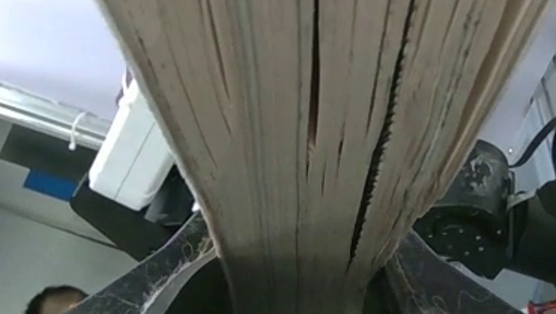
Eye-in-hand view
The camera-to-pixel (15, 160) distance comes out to 106.5 cm.
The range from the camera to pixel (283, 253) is 9.5 cm.
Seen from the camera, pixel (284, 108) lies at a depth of 7.1 cm.
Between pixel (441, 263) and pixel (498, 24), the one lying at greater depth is pixel (441, 263).
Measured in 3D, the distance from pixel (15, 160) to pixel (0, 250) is 250.8 cm.
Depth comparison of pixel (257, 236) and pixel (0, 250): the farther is pixel (0, 250).
